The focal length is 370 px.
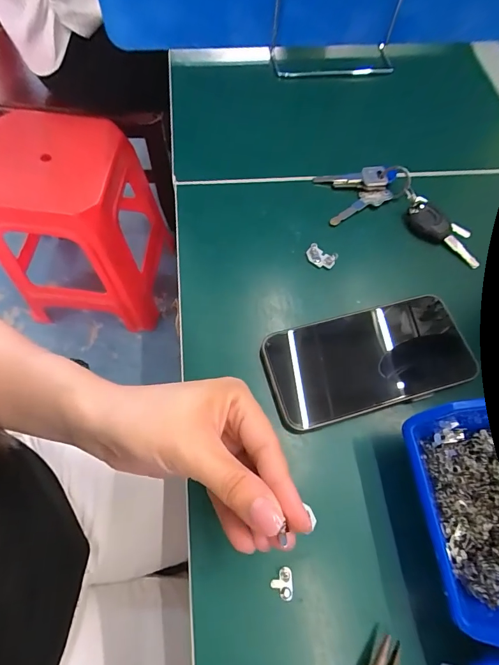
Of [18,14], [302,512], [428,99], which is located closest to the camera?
[302,512]

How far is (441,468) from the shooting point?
24.4cm

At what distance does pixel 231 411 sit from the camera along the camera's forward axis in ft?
0.675

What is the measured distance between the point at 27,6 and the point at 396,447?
2.869ft

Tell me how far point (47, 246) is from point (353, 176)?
107.7 cm

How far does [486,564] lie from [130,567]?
1.188ft

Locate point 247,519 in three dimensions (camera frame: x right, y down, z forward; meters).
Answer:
(-0.001, 0.086, 0.170)

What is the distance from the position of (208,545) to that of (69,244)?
1.133 meters

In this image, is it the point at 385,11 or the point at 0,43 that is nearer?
the point at 385,11

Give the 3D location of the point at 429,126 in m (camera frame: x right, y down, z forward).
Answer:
(0.254, -0.290, 0.518)

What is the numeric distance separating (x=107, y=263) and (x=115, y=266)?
18 mm

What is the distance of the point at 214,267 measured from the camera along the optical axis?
1.507 feet

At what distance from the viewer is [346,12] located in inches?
17.07

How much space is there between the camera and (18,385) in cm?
23.6

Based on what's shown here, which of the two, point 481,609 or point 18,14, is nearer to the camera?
point 481,609

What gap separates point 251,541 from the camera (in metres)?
0.181

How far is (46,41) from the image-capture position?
66.5 cm

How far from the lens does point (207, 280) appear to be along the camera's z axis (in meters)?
0.473

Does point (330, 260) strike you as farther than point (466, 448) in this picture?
Yes

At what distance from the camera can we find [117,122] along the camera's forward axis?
80.7cm

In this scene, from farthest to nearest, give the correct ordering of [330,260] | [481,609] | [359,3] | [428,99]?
1. [428,99]
2. [359,3]
3. [330,260]
4. [481,609]

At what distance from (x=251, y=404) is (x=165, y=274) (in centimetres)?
92.7

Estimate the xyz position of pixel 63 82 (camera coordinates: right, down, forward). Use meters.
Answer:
(-0.404, -0.543, 0.799)
